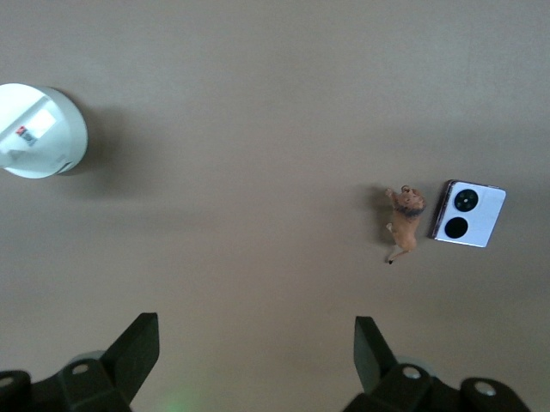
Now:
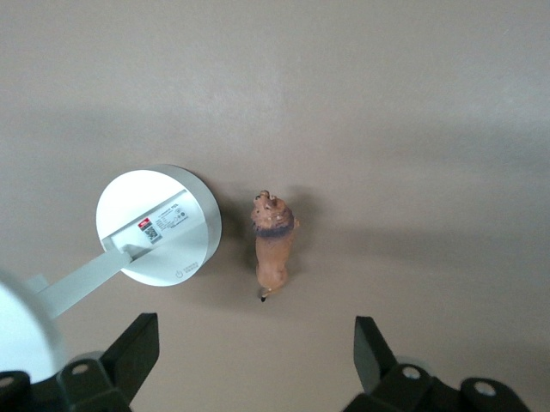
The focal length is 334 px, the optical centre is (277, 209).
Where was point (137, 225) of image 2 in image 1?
[15, 132]
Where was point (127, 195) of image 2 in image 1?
[1, 105]
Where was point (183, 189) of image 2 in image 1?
[45, 97]
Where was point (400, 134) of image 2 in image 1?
[199, 48]
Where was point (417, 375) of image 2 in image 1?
on the gripper
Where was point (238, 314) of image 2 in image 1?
[110, 203]
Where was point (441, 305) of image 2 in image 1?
[250, 174]
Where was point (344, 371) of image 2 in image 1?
[195, 237]
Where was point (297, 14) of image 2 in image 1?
out of view
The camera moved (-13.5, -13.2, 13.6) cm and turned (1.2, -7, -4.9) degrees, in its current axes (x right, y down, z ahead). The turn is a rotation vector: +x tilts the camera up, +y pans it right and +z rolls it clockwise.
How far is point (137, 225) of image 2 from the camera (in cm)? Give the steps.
In image 1: (15, 132)
Lens distortion: small
Corrected for the turn = (15, 132) rotated by (-1.2, 7, 4.9) degrees = (83, 127)
Disparity in y = 127 - 225 = -98 px
Pixels from centre = 127 - 209 = -82 px
Depth = (focal length * move down - pixels from centre * move ahead) / disparity = (334 * (-13.2) - (-82) * 13.6) / (-98) = (-4408.8 - (-1115.2)) / (-98) = -3293.6 / (-98) = 33.6 cm
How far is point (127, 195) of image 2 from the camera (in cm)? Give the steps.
In image 1: (1, 105)
Lens distortion: small
Corrected for the turn = (1, 105) rotated by (-1.2, 7, 4.9) degrees = (73, 102)
Disparity in y = 102 - 195 = -93 px
Pixels from centre = 102 - 209 = -107 px
Depth = (focal length * move down - pixels from centre * move ahead) / disparity = (334 * (-13.2) - (-107) * 13.6) / (-93) = (-4408.8 - (-1455.2)) / (-93) = -2953.6 / (-93) = 31.8 cm
